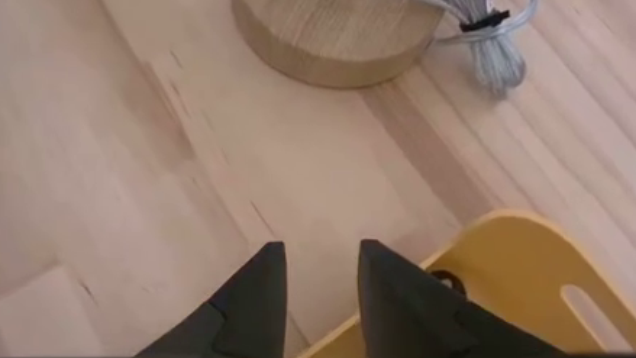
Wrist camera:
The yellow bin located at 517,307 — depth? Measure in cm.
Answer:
The yellow bin located at 517,307 sits about 25cm away.
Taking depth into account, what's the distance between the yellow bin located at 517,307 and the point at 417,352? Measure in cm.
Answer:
20cm or so.
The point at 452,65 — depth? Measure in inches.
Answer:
13in, roughly.
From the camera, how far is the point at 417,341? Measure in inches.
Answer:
About 3in from the camera.
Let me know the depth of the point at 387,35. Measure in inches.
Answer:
The point at 387,35 sits about 11in away.
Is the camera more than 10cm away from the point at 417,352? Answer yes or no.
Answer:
no
